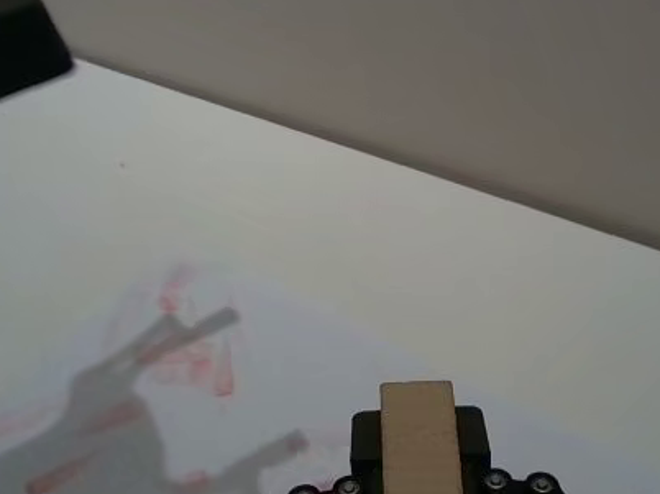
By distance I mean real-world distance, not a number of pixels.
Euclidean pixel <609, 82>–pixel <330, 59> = 20.0 cm
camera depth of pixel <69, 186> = 46.2 cm
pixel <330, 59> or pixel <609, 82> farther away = Pixel <330, 59>
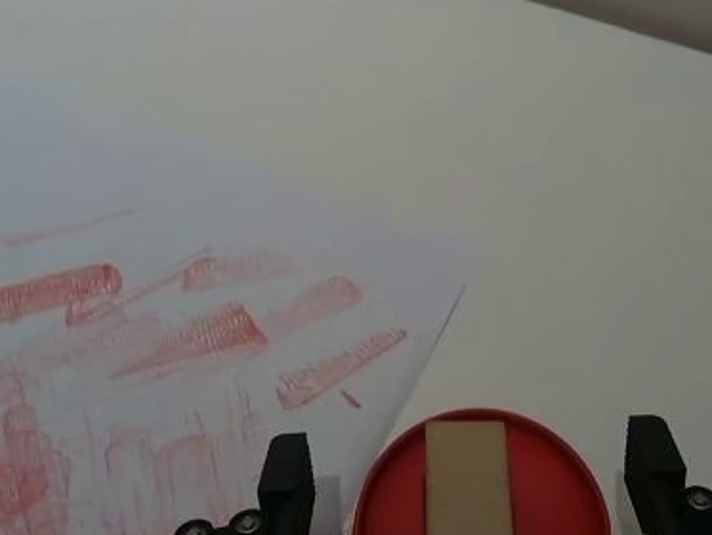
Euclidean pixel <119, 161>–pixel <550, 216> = 15.5 cm
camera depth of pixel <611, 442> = 21.2 cm
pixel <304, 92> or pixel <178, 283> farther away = Pixel <304, 92>
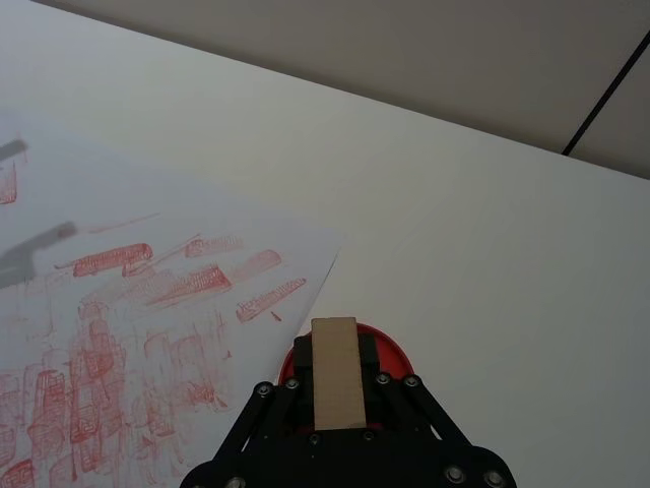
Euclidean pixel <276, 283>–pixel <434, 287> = 9.2 cm
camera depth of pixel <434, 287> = 23.4 cm
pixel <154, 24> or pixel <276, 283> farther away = Pixel <154, 24>
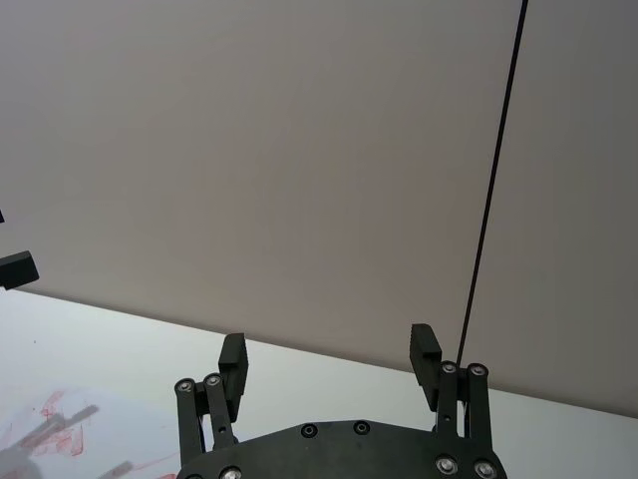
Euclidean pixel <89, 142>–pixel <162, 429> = 36.6 cm
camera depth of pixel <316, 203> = 42.4 cm
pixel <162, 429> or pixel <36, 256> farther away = Pixel <36, 256>
